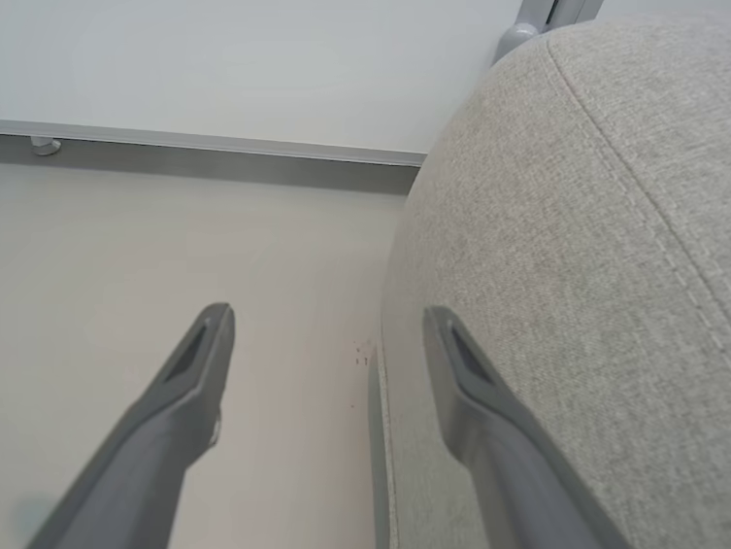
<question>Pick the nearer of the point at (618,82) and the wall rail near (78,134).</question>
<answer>The point at (618,82)</answer>
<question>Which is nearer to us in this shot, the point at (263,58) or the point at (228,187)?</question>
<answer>The point at (263,58)</answer>
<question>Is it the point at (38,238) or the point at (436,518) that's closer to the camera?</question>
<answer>The point at (436,518)</answer>
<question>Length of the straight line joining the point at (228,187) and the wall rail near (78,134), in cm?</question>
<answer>20.0 cm</answer>
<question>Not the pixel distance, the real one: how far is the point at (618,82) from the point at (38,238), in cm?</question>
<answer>61.3 cm</answer>
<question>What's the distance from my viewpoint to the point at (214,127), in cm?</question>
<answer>58.9 cm</answer>
